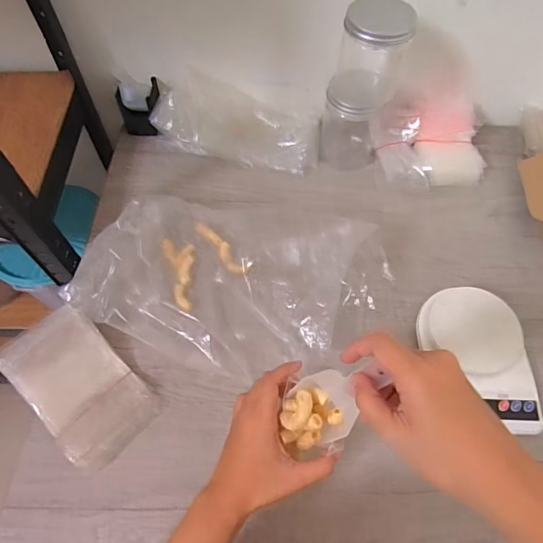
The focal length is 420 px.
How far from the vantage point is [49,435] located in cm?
48.0

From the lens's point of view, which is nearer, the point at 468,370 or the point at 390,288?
the point at 468,370

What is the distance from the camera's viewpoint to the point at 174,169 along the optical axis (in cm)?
70.9

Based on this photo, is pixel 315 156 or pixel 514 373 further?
pixel 315 156

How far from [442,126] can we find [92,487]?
71.8 cm

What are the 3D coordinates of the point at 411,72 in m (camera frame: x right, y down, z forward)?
(0.234, -0.332, 0.698)

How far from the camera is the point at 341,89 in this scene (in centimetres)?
61.4

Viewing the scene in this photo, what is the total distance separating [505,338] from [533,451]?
0.432ft

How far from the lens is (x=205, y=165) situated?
70.9 centimetres

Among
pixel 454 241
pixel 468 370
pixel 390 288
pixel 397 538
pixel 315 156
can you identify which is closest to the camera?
pixel 397 538

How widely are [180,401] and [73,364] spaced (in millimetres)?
138

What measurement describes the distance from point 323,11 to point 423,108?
0.757ft

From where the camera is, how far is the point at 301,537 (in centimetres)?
43.9

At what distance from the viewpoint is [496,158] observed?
27.61 inches

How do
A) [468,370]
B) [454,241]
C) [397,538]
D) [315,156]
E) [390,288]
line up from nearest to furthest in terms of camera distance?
1. [397,538]
2. [468,370]
3. [390,288]
4. [454,241]
5. [315,156]

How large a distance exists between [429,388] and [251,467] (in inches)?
7.36

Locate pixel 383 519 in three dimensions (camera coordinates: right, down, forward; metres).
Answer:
(0.119, 0.264, 0.446)

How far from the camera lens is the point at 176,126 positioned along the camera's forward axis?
0.699 m

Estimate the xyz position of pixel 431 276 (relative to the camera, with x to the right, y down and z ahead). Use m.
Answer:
(0.228, 0.007, 0.598)

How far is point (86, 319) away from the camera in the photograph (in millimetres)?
515

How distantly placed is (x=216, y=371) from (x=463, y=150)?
1.761 ft

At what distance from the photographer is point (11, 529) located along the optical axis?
0.443m
